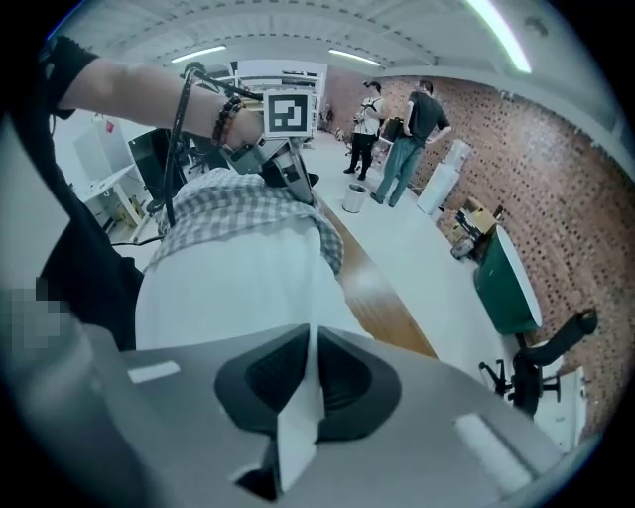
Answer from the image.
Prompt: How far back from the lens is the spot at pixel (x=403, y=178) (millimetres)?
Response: about 1940 mm

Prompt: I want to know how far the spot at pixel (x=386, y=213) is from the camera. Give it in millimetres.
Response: about 2099 mm

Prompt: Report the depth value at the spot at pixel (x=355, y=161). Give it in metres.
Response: about 2.733 m

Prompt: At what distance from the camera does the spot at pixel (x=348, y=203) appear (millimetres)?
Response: about 1892 mm

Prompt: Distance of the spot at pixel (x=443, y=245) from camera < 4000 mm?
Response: yes

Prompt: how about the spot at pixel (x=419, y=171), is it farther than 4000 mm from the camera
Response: no

